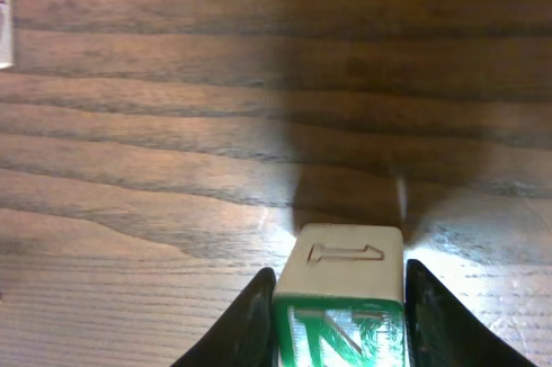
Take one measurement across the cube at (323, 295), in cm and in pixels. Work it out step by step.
True span ≈ 2.8 cm
Edge pixels: (274, 295), (402, 295)
Span in the image = 402 - 274 = 128 px
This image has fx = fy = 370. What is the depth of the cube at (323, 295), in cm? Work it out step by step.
Distance from the camera = focal length · true span / span in the image = 370 · 2.8 / 128 = 8.1 cm
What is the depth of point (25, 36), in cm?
10.4
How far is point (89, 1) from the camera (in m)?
0.097
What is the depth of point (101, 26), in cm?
9.9
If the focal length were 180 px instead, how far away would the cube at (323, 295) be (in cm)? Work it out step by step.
Distance from the camera = focal length · true span / span in the image = 180 · 2.8 / 128 = 3.9 cm
